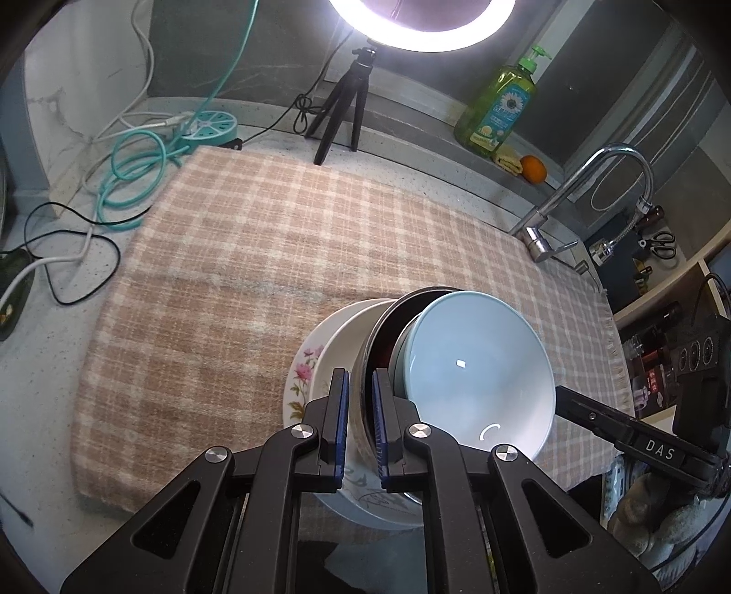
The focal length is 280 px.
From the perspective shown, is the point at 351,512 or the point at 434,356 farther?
the point at 351,512

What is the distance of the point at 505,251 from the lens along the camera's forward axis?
430 mm

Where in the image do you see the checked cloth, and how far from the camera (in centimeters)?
[256, 256], 26.2 centimeters

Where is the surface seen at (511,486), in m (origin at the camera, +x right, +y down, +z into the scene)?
(0.037, 0.045, 0.051)

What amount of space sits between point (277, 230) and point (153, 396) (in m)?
0.207

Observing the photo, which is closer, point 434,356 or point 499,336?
point 434,356

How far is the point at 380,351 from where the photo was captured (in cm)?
13.9

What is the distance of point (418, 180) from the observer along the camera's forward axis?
1.641 feet

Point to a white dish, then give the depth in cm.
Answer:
(347, 334), 20.1 cm

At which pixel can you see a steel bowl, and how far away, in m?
(379, 329), 0.144 m

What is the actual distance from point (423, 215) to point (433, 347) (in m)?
0.304

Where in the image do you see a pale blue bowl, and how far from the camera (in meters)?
[475,370], 0.138 meters

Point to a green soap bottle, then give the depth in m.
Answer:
[503,105], 0.374 m

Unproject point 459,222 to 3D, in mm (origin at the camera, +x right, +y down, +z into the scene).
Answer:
(157, -128, 414)

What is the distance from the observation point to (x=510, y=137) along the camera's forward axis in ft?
1.874

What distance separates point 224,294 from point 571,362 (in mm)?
513

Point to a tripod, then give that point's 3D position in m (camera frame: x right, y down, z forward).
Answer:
[338,114], at (-0.033, -0.287, 0.359)

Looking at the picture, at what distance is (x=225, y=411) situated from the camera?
19.1cm

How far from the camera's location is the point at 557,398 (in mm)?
150

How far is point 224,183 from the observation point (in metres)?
0.294

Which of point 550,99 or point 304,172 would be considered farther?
point 550,99

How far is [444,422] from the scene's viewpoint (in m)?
0.117

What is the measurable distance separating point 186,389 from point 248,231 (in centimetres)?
17.0
